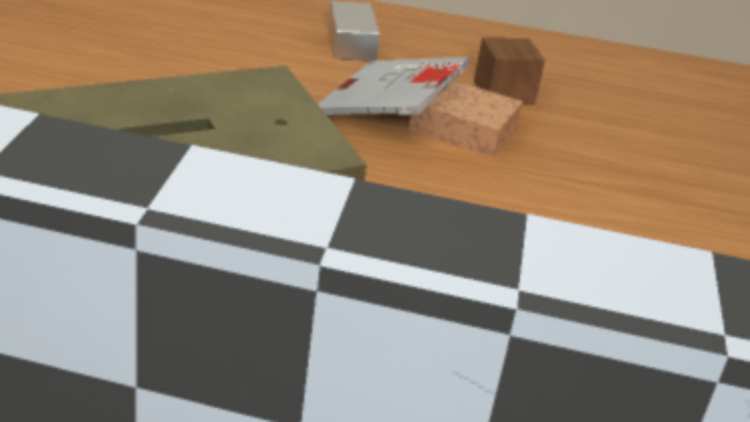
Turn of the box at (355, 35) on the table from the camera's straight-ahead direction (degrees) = 11
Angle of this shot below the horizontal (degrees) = 34
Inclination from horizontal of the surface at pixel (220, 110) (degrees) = 1
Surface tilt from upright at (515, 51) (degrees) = 88
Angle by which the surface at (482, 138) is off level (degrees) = 89
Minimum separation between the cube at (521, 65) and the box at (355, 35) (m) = 0.07
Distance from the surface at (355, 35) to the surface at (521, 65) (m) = 0.12
